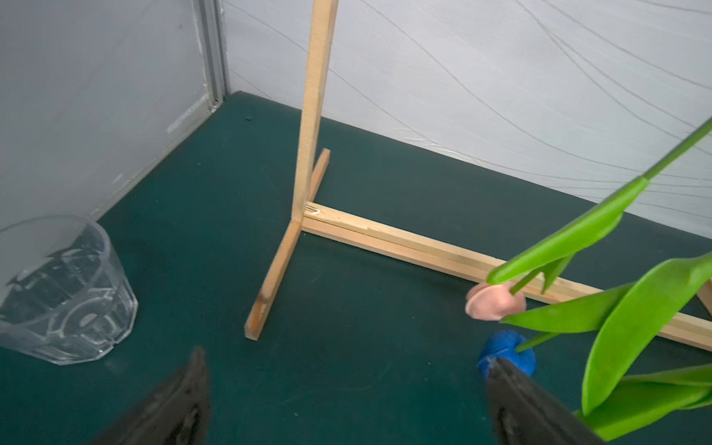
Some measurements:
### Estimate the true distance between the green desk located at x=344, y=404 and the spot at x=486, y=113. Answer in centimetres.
46.4 cm

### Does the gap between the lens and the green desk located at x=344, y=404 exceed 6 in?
yes

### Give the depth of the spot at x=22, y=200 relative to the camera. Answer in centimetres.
27.7 cm

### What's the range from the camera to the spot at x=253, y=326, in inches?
9.8 in

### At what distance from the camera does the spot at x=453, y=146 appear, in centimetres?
53.3 cm

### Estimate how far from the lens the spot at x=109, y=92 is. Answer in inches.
13.3 in

